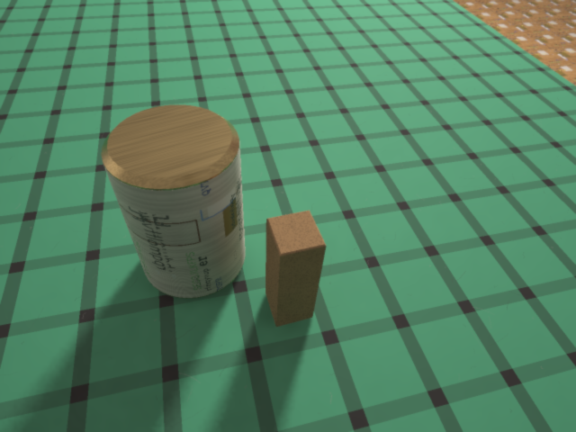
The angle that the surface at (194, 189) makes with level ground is 89°.
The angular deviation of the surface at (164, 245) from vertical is 0°.
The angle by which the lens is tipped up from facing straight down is 43°.
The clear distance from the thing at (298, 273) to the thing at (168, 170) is 23 mm.
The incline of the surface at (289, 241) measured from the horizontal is 0°.
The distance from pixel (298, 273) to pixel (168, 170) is 88 mm.
